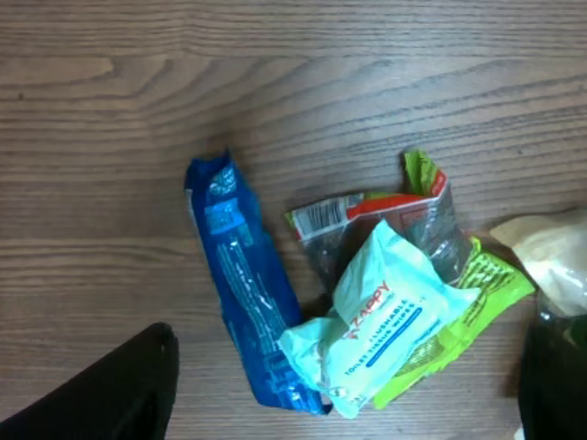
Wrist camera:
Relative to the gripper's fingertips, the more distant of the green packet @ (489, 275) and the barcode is the green packet.
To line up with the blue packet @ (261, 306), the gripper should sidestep left.
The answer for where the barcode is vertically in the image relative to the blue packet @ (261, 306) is up.
